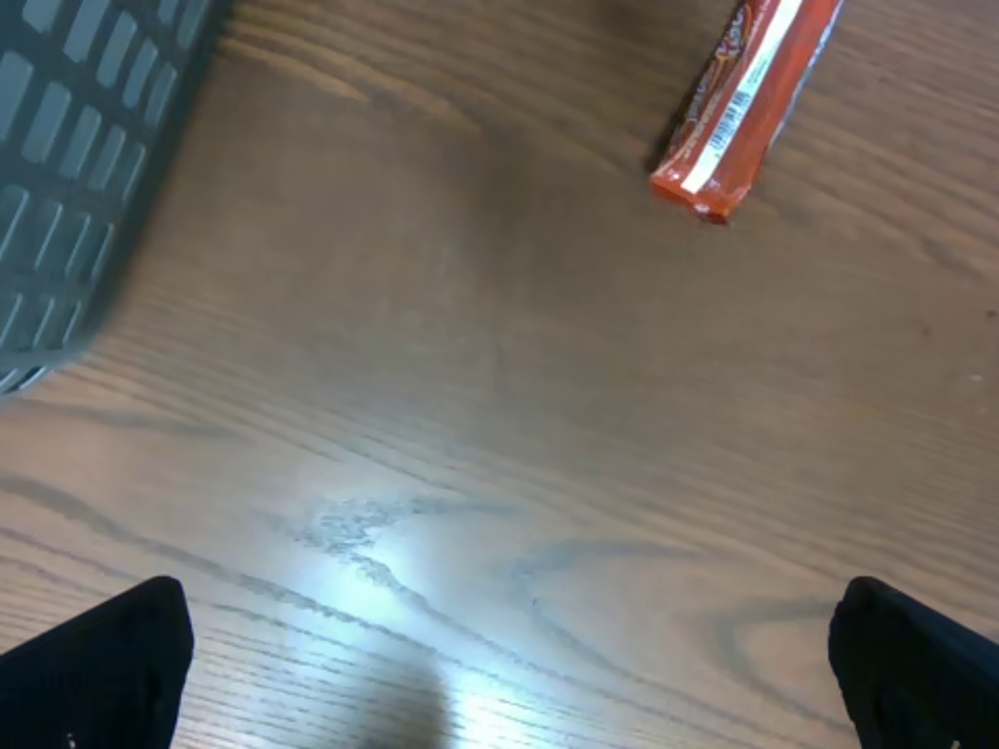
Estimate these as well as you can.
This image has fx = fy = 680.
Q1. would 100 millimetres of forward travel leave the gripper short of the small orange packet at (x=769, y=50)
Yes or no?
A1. Yes

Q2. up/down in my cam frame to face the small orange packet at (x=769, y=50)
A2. Move the hand up.

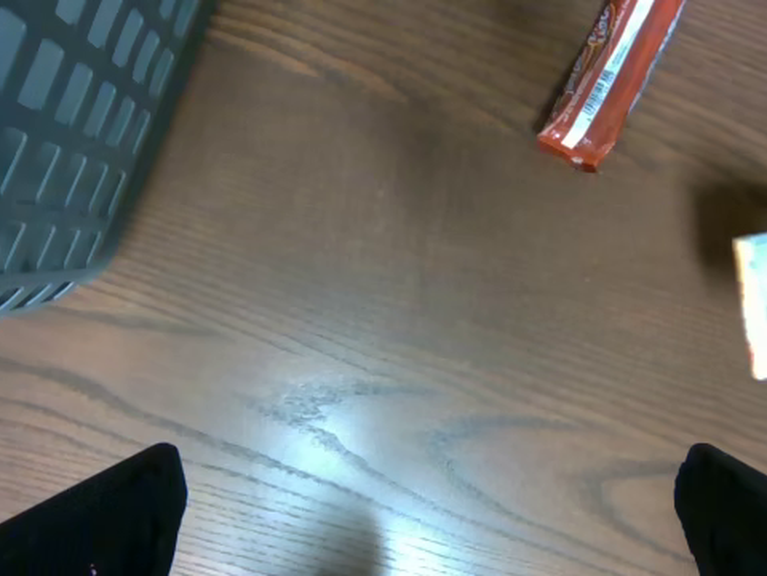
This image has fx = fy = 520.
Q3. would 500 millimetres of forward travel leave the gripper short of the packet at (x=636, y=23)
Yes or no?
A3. No

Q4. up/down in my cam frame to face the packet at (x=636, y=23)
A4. Move the hand up.

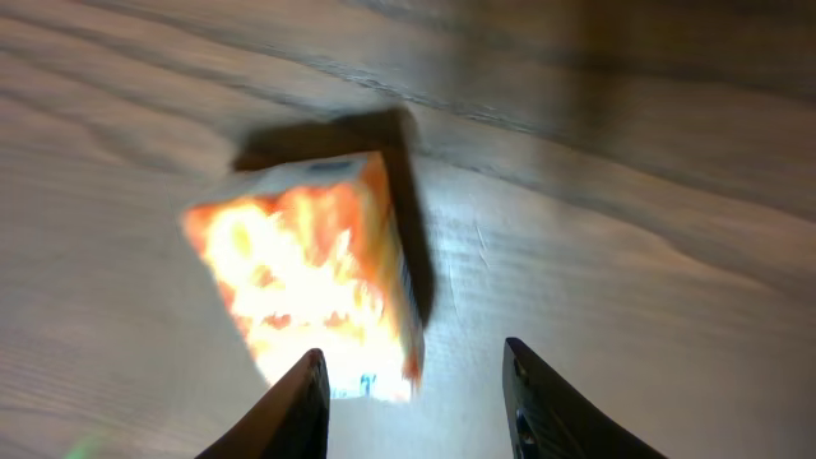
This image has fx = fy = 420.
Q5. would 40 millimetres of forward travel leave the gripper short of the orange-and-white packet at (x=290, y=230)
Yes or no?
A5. No

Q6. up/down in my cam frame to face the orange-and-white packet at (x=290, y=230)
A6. Move the hand up.

